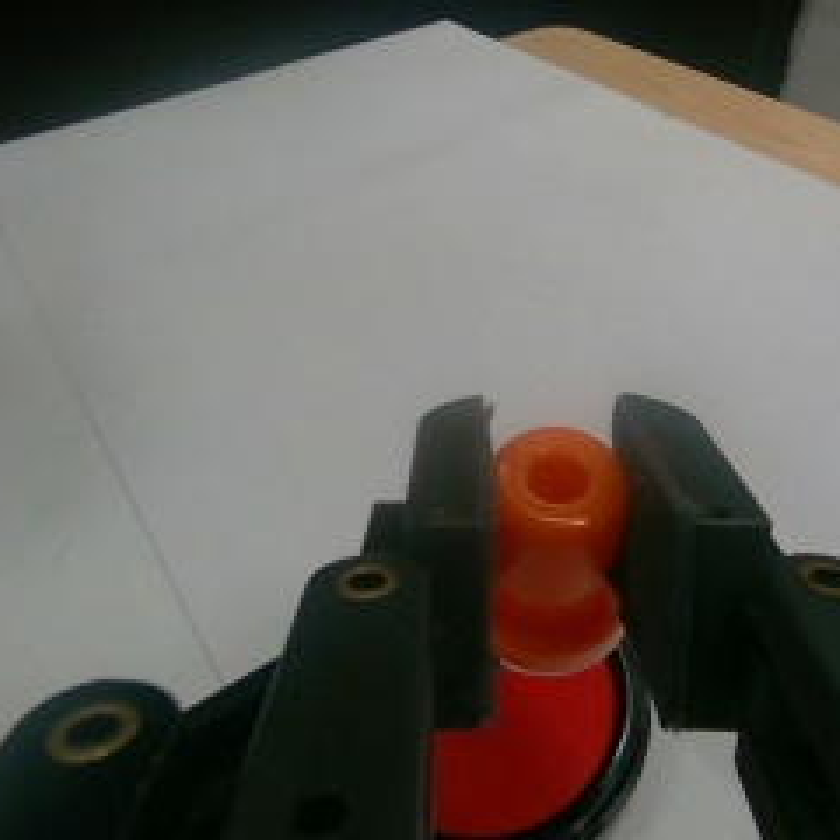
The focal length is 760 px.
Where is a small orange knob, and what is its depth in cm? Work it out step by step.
Pixel: (561, 474)
Edge pixels: (557, 671), (565, 429)
Size in pixels = sqrt((565 - 557)^2 + (671 - 429)^2) = 242 px
Real size ≈ 3.0 cm
Distance = focal length * real size / size in pixels = 760 * 3.0 / 242 = 9.4 cm
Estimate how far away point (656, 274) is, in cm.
28.1
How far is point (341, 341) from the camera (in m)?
0.261
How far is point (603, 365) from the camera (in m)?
0.245
